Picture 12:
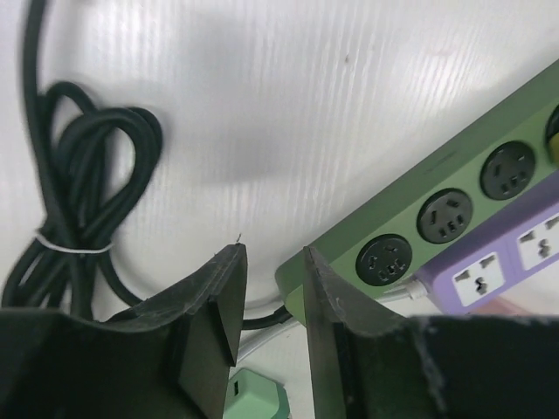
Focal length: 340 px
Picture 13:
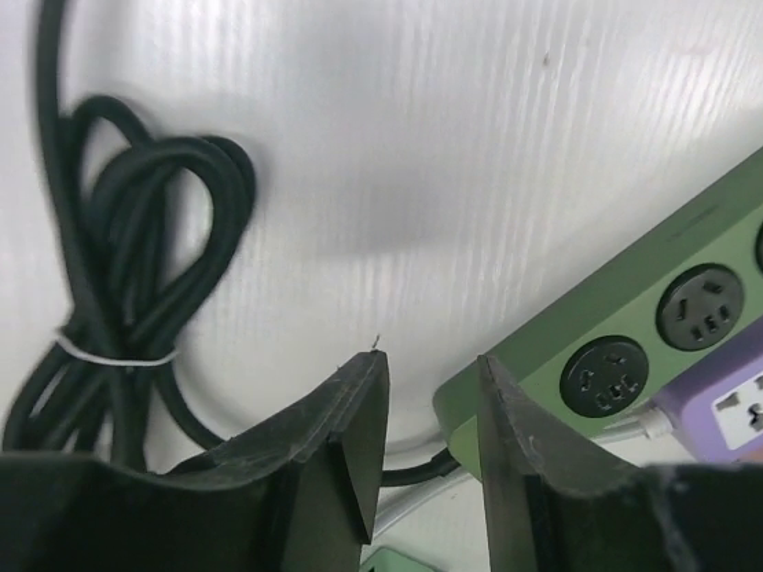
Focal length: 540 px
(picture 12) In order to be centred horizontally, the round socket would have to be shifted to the left.
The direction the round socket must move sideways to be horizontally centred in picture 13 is left.
